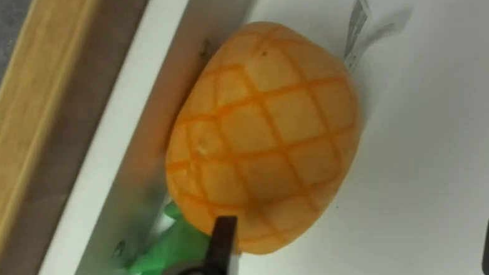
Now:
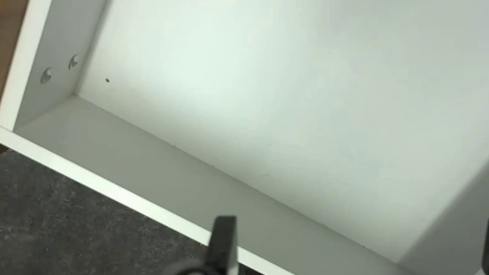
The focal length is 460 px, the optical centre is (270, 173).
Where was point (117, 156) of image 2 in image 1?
out of view
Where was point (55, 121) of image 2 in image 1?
out of view
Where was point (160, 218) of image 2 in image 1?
out of view
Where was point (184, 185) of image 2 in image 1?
out of view
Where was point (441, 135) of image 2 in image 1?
out of view
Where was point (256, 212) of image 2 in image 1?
out of view
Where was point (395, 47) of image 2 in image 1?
out of view
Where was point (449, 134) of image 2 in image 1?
out of view
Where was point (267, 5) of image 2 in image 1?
out of view
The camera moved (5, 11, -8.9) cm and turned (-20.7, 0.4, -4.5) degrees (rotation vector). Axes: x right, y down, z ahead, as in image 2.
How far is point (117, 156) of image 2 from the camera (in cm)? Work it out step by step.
Match in image 1: out of view, so can't triangulate
Estimated depth ≈ 35.9 cm
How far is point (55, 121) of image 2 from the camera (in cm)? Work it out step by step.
Match in image 1: out of view, so can't triangulate
Estimated depth ≈ 35.7 cm
